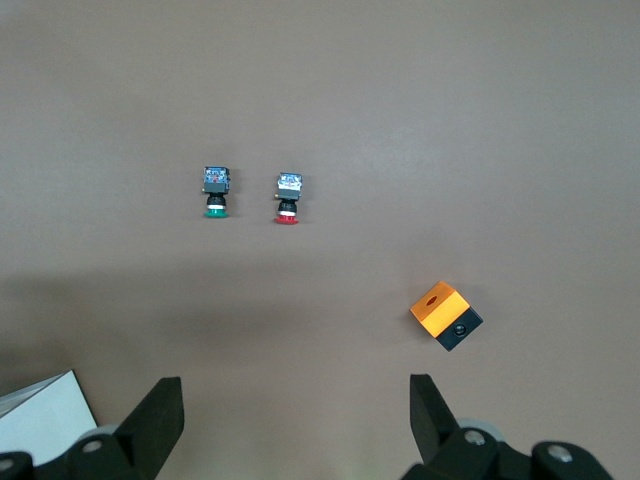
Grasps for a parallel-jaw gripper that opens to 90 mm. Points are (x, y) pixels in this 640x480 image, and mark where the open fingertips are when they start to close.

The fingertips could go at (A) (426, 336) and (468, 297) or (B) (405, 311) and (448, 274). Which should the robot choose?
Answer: A

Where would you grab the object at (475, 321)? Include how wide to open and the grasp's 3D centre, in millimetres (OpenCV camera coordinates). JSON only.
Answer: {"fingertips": [[425, 335], [467, 296]], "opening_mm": 90, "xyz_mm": [195, 117, 605]}

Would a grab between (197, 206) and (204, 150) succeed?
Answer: No

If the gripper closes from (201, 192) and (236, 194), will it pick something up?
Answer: Yes

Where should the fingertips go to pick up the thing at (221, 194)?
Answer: [[215, 219], [225, 164]]

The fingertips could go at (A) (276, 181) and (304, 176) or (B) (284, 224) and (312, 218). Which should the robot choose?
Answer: A

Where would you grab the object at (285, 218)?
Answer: [[272, 196], [305, 200]]

